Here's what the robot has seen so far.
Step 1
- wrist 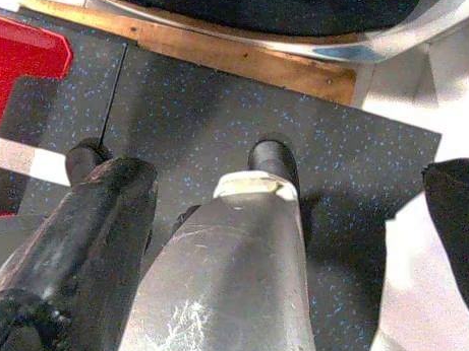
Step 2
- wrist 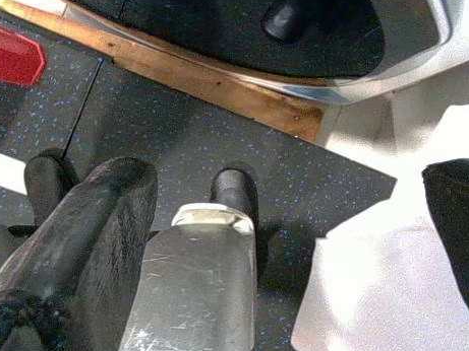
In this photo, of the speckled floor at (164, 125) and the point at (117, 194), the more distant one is the speckled floor at (164, 125).
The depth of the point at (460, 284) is 3.6 inches.
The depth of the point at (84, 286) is 2.4 inches.
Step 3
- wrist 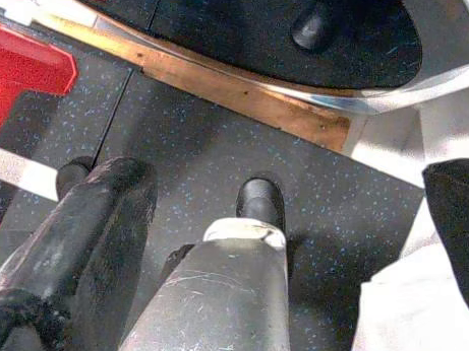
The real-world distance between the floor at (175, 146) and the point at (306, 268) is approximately 10.8 inches.
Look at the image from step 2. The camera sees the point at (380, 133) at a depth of 30.4 inches.
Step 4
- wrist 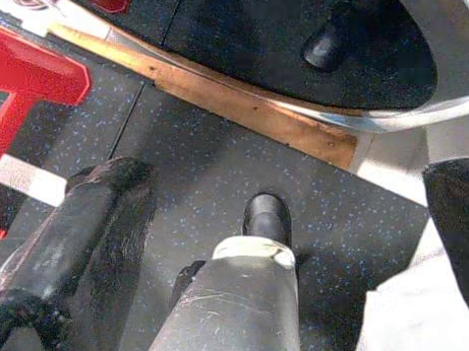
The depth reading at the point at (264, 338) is 6.9 inches.
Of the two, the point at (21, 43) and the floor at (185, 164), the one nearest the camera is the point at (21, 43).
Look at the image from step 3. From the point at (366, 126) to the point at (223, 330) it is 27.2 inches.
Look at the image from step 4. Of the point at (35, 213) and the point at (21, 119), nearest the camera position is the point at (21, 119).
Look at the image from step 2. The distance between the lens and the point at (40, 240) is 2.5 inches.
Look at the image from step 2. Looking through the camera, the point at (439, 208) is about 3.8 inches away.
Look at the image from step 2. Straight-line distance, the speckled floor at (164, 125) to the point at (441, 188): 21.9 inches.
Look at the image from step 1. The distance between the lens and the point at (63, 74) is 24.5 inches.
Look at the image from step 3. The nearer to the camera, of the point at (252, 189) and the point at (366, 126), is the point at (252, 189).
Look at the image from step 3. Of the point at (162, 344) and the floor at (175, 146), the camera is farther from the floor at (175, 146).
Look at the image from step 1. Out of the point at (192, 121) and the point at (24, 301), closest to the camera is the point at (24, 301).
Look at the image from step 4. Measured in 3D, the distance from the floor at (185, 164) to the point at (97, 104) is 6.7 inches.
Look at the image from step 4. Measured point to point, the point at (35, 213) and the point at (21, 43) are 10.7 inches apart.
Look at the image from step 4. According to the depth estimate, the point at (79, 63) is 25.5 inches from the camera.
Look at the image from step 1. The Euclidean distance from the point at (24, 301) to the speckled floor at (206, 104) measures 22.5 inches.
